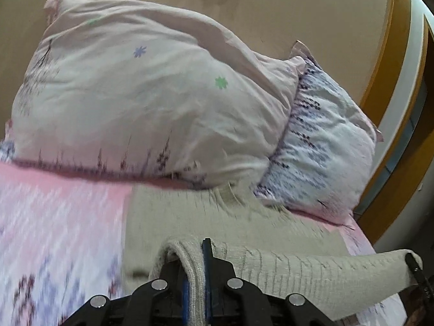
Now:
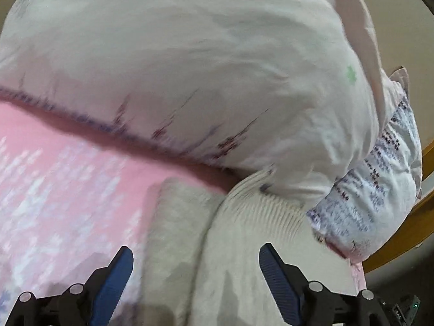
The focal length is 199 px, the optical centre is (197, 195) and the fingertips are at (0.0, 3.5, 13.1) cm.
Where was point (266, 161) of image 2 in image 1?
[188, 159]
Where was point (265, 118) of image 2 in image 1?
[173, 135]
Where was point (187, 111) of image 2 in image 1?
[132, 147]
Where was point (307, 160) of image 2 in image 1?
[217, 148]
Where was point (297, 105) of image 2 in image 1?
[187, 119]
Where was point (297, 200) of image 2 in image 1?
[230, 180]
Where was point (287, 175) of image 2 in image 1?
[210, 163]
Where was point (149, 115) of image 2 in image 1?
[114, 156]
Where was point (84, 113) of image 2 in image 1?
[80, 165]
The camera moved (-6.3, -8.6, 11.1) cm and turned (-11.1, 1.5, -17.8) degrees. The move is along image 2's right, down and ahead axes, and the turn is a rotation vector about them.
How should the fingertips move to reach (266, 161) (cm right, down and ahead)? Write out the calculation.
Same point in image 1: (188, 159)
Lens distortion: small
With the camera's turn undone = (188, 159) rotated by (11.1, -1.5, 17.8) degrees = (200, 116)
Parallax in x = 200 - 266 = -66 px
Pixels from centre = 200 - 197 = 3 px
Depth = (focal length * move right - pixels from centre * move ahead) / parallax = (199 * (-6.3) - 3 * 11.1) / (-66) = (-1253.7 - 33.3) / (-66) = -1287 / (-66) = 19.5 cm
Right of the camera ~ 7.2 cm
Down from the camera ~ -3.5 cm
Offset = (right, down, depth) - fingertips = (7.2, -3.5, 19.5) - (0.0, 3.5, 13.1) = (7.2, -7.0, 6.4) cm
Between the fingers? no
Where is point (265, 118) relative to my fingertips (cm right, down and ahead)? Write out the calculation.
Same point in image 1: (173, 135)
Lens distortion: too large to triangulate
Depth ~ 15.4 cm
Right of the camera ~ 5.8 cm
Down from the camera ~ -6.6 cm
Offset = (right, down, depth) - fingertips = (5.8, -6.6, 15.4) - (0.0, 3.5, 13.1) = (5.8, -10.1, 2.3) cm
Between the fingers? no
